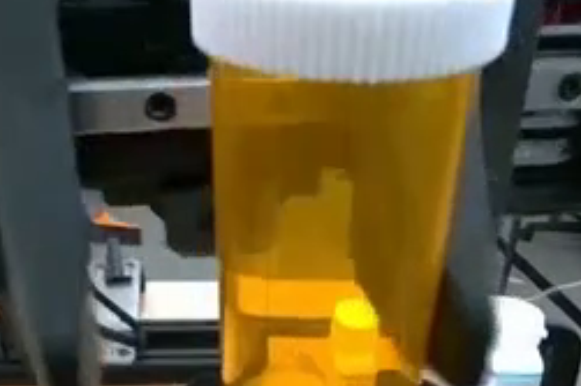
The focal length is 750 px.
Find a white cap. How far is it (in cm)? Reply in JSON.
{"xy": [325, 3], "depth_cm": 5.3}
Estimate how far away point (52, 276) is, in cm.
8.5
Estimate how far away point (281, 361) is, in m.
0.082
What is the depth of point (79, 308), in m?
0.083
